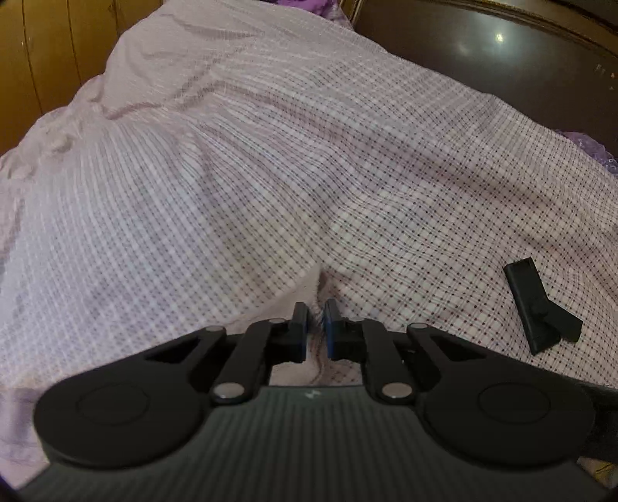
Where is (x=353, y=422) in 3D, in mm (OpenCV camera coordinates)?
(9, 36, 53)

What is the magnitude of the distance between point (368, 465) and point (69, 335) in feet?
0.91

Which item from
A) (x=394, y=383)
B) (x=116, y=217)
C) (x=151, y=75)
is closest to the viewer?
(x=394, y=383)

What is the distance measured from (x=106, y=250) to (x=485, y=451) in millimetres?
285

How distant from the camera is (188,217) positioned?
223mm

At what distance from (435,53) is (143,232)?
71.4 centimetres

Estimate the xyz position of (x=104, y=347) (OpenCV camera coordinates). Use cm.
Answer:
(-16.9, 8.1, 18.3)

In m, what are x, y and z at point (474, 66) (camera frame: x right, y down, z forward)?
(0.364, -0.408, 0.486)

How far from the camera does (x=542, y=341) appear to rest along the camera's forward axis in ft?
0.42

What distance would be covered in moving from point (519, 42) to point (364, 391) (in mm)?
737

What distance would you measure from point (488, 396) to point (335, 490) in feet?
0.13

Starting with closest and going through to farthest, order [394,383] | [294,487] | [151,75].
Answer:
1. [294,487]
2. [394,383]
3. [151,75]

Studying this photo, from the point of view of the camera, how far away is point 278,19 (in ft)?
1.52

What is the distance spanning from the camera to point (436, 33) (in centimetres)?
52.7

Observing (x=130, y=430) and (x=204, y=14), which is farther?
(x=204, y=14)

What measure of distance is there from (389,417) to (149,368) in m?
0.06

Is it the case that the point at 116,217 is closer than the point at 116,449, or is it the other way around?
the point at 116,449

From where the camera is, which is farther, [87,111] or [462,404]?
[87,111]

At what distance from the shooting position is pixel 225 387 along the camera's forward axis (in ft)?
0.21

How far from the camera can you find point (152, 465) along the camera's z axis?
0.04 meters

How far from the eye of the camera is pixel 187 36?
0.56 meters

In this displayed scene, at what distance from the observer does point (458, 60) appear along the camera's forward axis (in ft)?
1.67

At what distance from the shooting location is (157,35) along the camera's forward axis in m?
0.62
